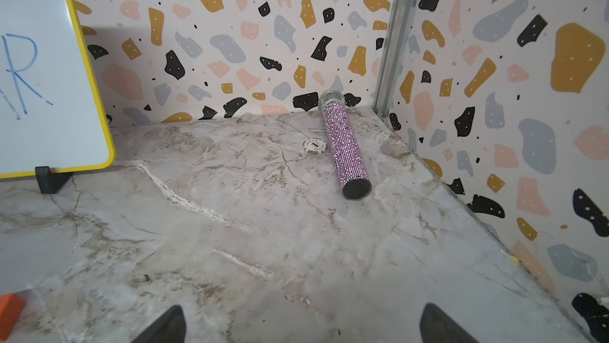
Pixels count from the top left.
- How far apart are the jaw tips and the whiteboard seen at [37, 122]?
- Around 15.0 inches, I'd say.
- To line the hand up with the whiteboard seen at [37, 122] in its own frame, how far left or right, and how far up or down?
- Move 12.4 inches to the left and 0.8 inches up.
